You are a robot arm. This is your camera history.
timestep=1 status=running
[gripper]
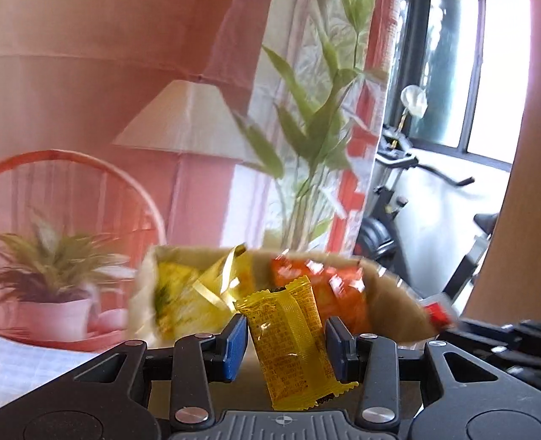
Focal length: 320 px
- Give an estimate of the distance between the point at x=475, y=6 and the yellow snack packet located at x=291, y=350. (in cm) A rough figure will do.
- approx. 214 cm
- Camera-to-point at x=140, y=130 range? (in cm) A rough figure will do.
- approx. 45 cm
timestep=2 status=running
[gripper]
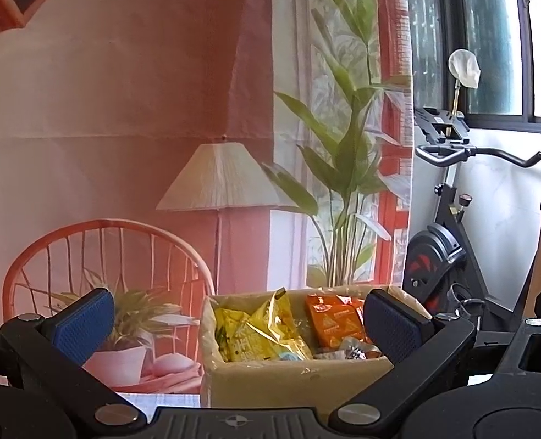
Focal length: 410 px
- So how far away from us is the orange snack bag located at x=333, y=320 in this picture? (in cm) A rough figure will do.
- approx. 56 cm
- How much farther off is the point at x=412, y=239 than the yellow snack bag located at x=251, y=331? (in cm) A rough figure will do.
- approx. 133 cm
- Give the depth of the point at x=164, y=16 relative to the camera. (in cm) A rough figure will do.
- approx. 62 cm
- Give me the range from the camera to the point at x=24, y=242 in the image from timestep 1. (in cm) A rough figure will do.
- approx. 39 cm
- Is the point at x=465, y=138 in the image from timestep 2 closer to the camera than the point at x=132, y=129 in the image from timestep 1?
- nope
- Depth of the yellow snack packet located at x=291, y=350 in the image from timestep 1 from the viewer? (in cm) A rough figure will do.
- approx. 13 cm
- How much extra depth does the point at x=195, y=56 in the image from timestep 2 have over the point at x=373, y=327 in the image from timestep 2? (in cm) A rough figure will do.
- approx. 53 cm
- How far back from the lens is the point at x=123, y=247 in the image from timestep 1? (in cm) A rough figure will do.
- approx. 49 cm
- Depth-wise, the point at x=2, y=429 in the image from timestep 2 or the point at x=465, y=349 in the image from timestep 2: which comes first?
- the point at x=2, y=429 in the image from timestep 2
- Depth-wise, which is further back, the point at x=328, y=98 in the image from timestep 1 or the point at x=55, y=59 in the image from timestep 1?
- the point at x=328, y=98 in the image from timestep 1
